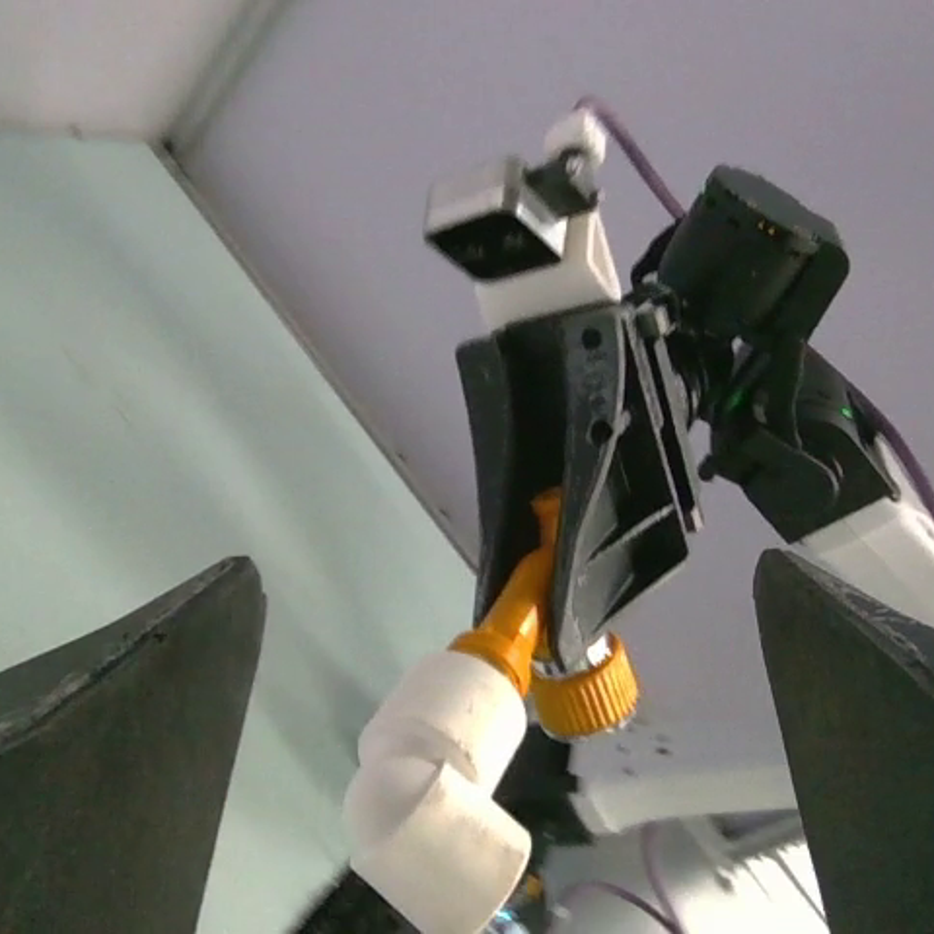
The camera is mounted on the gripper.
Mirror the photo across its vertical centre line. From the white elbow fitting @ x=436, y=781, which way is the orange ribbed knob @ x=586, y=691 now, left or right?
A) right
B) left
B
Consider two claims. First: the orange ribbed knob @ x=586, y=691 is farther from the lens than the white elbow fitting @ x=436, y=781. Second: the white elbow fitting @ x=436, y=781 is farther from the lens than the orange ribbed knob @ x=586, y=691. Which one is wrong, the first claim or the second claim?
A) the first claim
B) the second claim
B
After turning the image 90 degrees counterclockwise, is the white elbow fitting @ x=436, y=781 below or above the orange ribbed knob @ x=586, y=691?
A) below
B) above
A
